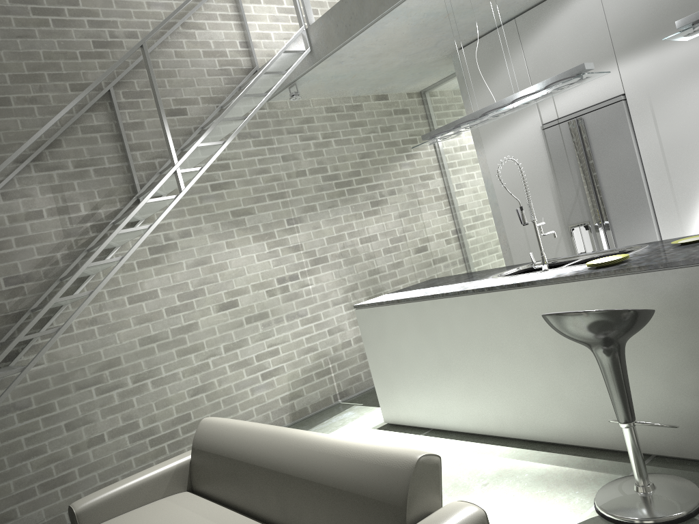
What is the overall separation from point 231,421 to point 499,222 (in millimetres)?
3631

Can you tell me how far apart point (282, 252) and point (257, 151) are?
0.98 meters

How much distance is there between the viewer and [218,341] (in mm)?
5223

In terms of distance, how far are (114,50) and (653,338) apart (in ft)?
14.9

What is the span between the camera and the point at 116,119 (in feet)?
16.2

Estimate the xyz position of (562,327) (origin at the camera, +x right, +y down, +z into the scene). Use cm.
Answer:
(90, 28, 256)

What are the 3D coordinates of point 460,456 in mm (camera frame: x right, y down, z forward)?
(686, 1201, 3743)

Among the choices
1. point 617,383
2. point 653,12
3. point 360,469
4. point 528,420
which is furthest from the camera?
point 653,12

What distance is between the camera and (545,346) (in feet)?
11.2

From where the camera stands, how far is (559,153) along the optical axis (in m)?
5.14

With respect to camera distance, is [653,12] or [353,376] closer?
[653,12]

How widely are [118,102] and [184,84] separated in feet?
2.08

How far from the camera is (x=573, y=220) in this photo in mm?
5181

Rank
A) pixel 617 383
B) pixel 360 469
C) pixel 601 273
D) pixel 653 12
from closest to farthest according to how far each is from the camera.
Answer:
pixel 360 469
pixel 617 383
pixel 601 273
pixel 653 12

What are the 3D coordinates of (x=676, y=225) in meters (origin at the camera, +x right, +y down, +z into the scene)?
(2.47, -0.28, 4.57)

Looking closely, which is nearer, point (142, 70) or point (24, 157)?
point (24, 157)

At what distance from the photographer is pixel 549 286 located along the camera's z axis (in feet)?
10.9

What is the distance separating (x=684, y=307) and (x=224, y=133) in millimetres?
3591

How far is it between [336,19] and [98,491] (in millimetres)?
3709

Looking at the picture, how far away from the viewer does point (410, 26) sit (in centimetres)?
480

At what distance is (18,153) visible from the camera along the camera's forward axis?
3662 mm

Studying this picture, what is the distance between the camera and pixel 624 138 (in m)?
4.69

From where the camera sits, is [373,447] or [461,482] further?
[461,482]
